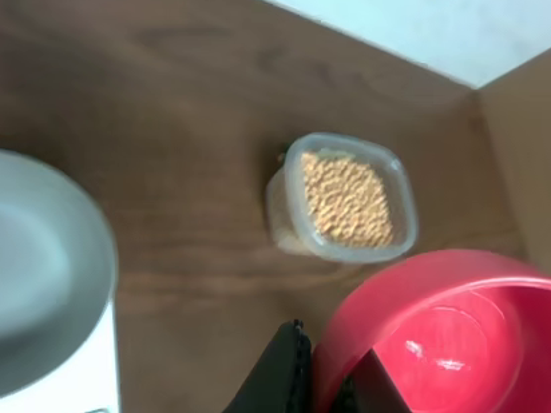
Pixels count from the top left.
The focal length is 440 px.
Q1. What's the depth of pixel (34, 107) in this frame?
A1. 33.4 centimetres.

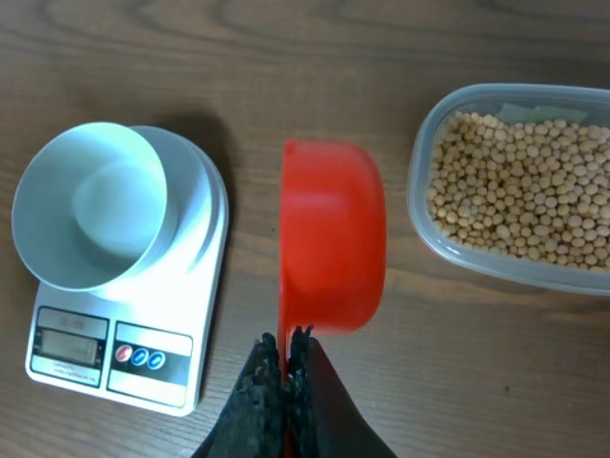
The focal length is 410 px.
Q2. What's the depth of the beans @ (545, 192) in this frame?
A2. 26.7 centimetres.

